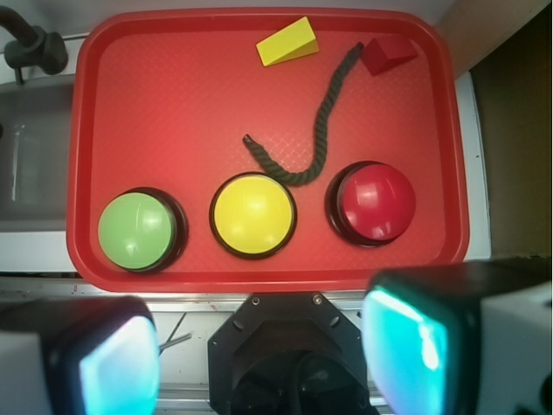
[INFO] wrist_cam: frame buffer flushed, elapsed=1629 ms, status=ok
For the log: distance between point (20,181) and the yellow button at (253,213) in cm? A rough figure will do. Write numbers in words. twenty-seven centimetres
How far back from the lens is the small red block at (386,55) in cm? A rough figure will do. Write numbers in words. twenty-nine centimetres
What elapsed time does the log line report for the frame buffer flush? 1629 ms
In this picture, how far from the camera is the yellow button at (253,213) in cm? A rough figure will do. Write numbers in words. twenty-six centimetres
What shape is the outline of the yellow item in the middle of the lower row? round, like a circle
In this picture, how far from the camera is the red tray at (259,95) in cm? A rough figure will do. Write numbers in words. thirty-one centimetres
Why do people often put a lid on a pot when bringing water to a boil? A lid traps heat and steam, so the water boils faster.
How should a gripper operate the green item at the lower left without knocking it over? press straight down on its center
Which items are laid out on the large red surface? Three domed buttons in green, yellow and red, a dark piece of rope, a yellow block and a red block are on the tray.
